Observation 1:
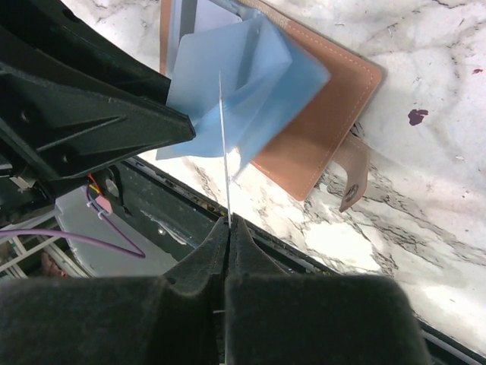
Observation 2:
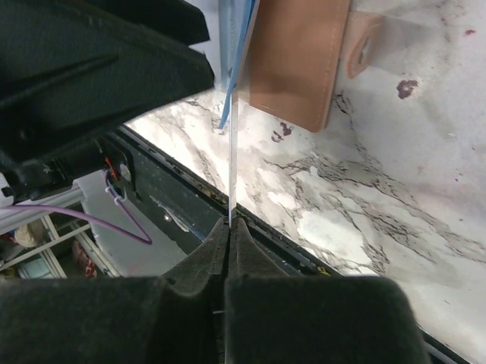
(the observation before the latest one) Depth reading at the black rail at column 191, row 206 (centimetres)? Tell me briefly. Depth: 34.2 cm.
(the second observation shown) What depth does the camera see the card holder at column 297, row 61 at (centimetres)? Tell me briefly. 16.7 cm from the camera.
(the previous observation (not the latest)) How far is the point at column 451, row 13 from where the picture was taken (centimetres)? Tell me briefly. The depth is 12.4 cm.
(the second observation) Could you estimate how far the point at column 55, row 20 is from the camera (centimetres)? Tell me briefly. That's 9.2 cm.
